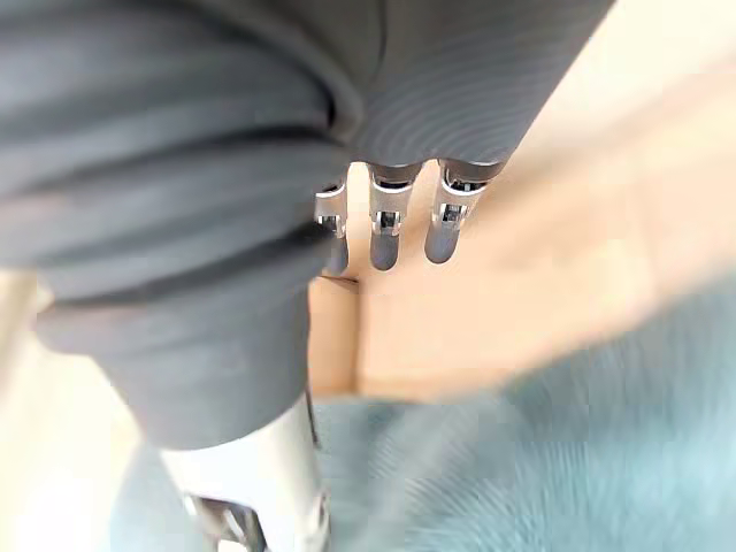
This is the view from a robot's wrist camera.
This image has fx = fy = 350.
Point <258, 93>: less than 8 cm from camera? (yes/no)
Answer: Yes
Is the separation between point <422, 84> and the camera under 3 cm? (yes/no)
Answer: No
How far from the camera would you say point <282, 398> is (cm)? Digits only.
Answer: 6.3
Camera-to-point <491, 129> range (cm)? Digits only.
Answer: 7.6
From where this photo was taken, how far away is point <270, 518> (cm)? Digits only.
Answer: 6.7
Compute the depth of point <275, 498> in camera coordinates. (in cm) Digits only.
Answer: 6.6
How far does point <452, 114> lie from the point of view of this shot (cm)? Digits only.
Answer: 6.9
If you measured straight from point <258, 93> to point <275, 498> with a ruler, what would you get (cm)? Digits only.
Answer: 6.8
